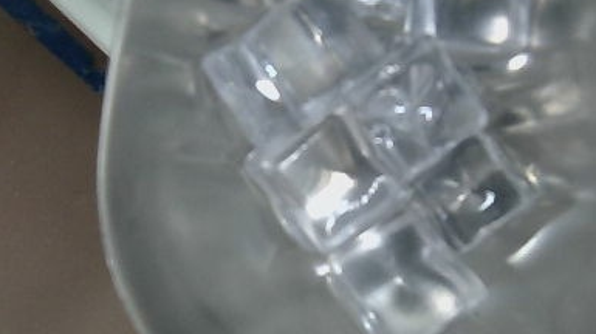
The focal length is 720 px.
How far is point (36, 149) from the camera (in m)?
0.279
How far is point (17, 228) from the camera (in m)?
0.288
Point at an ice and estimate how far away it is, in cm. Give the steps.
Position in the image: (400, 282)
Edge pixels: (366, 232), (440, 333)
Span in pixels = √((440 - 366)² + (333 - 232)²) = 125 px
Real span ≈ 2.6 cm
Distance from the camera = focal length × real span / span in pixels = 720 × 2.6 / 125 = 15.0 cm
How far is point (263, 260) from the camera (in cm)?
14.7
